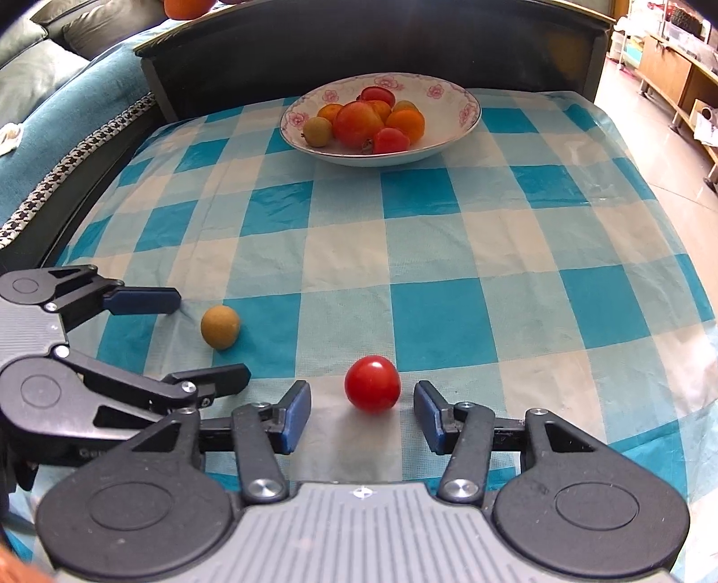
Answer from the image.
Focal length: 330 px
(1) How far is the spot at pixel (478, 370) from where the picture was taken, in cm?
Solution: 17 cm
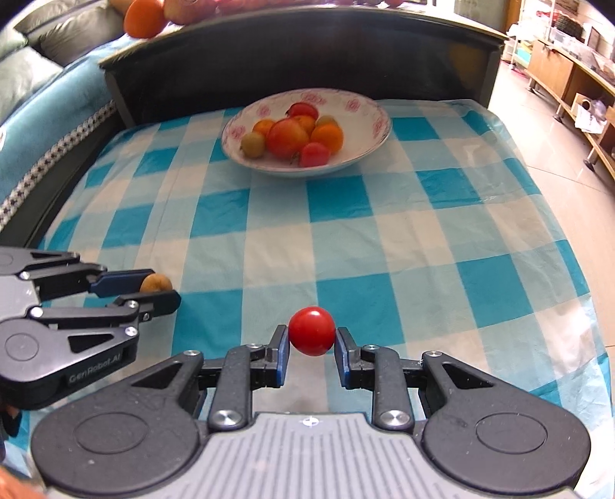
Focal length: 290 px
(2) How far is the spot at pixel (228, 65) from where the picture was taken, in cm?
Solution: 32 cm
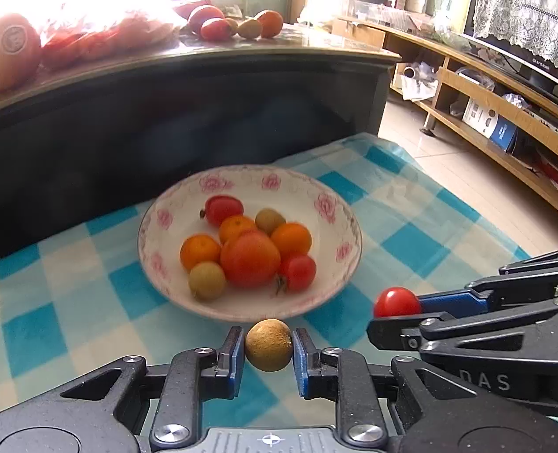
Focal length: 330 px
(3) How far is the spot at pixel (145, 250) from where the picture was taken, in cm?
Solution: 24 cm
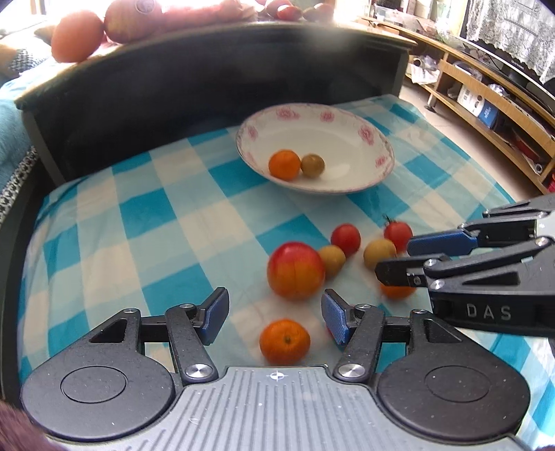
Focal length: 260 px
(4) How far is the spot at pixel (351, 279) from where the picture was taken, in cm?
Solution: 21 cm
